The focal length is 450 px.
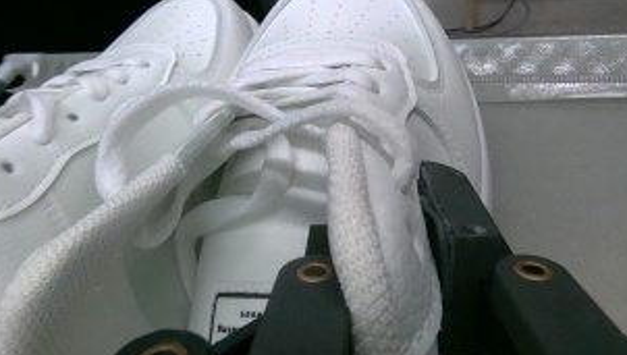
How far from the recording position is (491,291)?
73mm

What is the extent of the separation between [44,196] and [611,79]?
0.734ft

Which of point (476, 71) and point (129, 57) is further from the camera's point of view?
point (476, 71)

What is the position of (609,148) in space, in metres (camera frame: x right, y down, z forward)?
(0.126, -0.012, 0.179)

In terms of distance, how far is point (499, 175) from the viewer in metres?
0.190

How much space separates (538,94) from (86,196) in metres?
0.189

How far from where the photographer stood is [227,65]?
216 millimetres

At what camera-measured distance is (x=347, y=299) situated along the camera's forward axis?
0.070 meters

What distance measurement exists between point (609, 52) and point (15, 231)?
0.789 ft

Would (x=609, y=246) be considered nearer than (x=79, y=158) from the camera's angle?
No

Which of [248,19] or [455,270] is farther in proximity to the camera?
[248,19]

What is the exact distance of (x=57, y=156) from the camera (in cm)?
13.5

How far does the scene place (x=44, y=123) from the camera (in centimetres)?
14.3

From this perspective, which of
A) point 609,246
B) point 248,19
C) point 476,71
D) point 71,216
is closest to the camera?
point 71,216

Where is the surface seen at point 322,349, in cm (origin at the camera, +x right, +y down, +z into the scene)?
(0.1, 2.2, 5.9)

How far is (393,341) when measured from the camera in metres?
0.067

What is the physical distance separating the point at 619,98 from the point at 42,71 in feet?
1.252

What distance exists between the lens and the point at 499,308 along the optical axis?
6.9 cm

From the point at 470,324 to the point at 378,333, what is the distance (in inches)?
0.84

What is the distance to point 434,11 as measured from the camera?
5.059 feet

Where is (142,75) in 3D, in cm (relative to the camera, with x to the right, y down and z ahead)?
(-6.7, -4.0, 18.5)

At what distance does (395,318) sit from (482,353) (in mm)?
21

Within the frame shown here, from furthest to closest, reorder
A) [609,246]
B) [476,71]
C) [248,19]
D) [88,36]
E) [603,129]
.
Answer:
[88,36] → [248,19] → [476,71] → [603,129] → [609,246]
